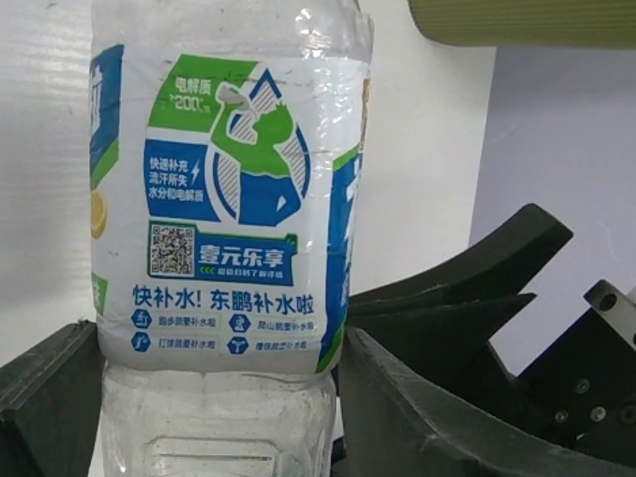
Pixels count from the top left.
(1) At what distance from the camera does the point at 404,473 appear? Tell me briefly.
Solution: Along the camera's viewing axis, the point at 404,473 is 8.7cm out.
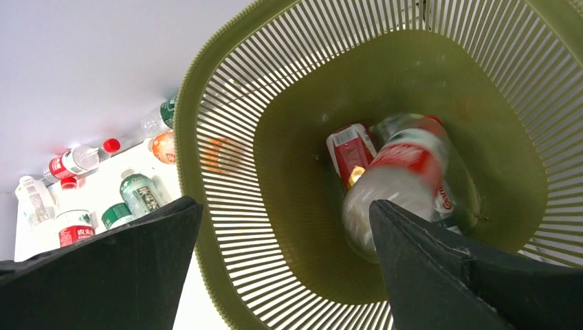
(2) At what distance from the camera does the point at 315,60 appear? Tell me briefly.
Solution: Along the camera's viewing axis, the point at 315,60 is 29.9cm out.
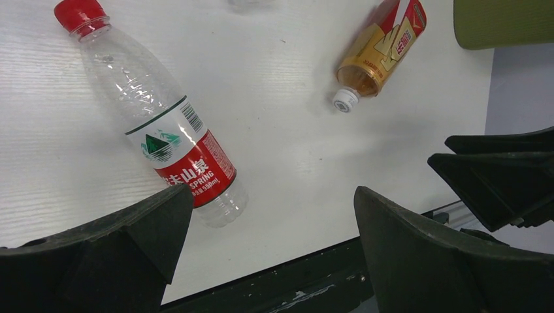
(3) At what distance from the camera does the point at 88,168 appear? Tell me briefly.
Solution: Along the camera's viewing axis, the point at 88,168 is 26.2cm out.
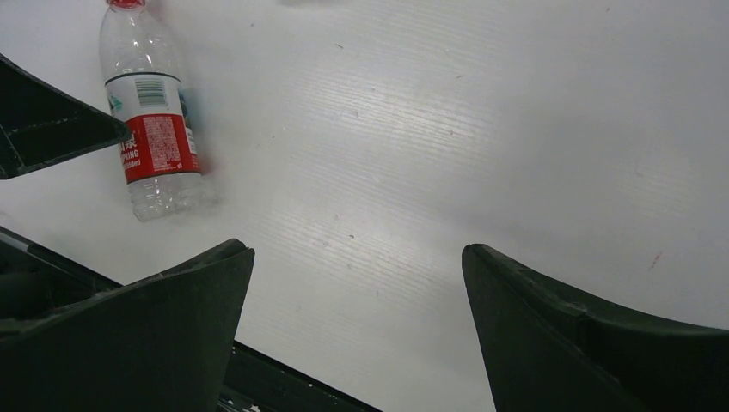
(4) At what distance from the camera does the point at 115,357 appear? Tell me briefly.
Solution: Along the camera's viewing axis, the point at 115,357 is 6.8cm out.
